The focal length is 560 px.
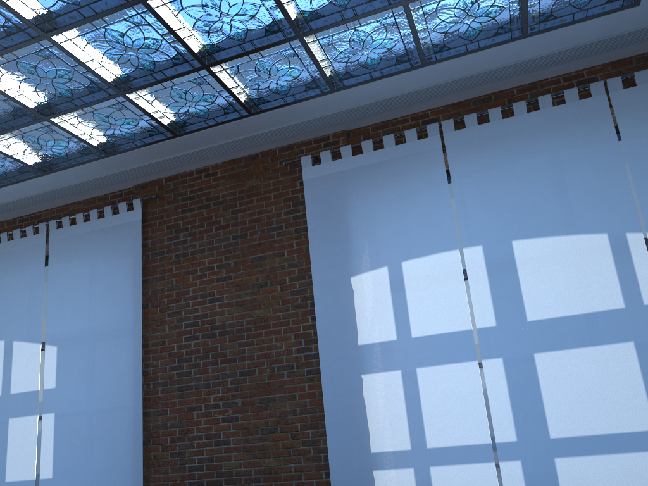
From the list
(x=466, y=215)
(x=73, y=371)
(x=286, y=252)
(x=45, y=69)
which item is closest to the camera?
(x=45, y=69)

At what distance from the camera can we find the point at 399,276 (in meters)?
4.76

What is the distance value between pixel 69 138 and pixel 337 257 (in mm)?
2652

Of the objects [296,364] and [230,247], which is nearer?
[296,364]

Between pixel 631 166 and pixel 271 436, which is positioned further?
pixel 271 436

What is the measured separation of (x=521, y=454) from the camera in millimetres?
4144

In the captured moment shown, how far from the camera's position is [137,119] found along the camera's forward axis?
16.0 feet

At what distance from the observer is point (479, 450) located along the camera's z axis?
424 centimetres

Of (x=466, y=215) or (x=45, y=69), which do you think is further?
(x=466, y=215)

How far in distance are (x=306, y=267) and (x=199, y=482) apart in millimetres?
2153

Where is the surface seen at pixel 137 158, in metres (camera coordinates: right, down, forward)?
(-1.83, -1.05, 5.52)

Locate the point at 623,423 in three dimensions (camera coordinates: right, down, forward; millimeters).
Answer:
(2121, 1116, 3970)

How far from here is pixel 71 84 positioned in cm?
432

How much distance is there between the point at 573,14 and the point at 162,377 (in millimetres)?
4654

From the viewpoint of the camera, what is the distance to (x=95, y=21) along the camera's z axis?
371 centimetres

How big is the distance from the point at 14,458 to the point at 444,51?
18.4ft

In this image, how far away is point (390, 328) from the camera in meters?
4.69

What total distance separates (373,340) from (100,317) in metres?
2.88

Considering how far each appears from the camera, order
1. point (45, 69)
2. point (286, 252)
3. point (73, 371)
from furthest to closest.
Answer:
1. point (73, 371)
2. point (286, 252)
3. point (45, 69)

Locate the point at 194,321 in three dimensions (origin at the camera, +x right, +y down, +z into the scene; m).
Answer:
(-1.25, 0.54, 5.43)

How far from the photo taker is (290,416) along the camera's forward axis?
489cm

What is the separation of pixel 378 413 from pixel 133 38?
3.36m

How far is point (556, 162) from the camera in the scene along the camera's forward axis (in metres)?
4.54
